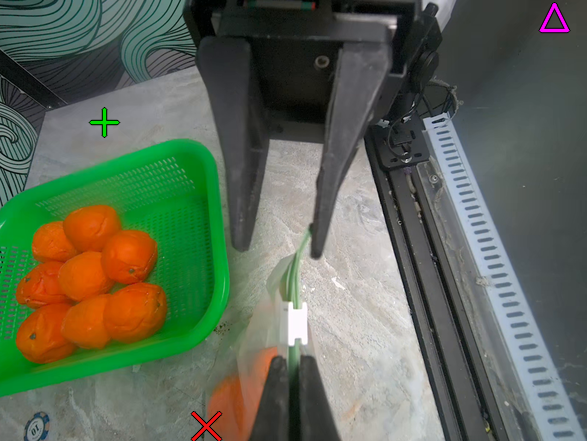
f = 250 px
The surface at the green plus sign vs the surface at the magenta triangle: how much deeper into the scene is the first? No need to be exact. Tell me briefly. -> Around 13 cm deeper.
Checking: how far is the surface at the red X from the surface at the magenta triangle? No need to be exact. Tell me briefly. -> Roughly 80 cm.
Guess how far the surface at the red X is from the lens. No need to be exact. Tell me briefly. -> Close to 32 cm.
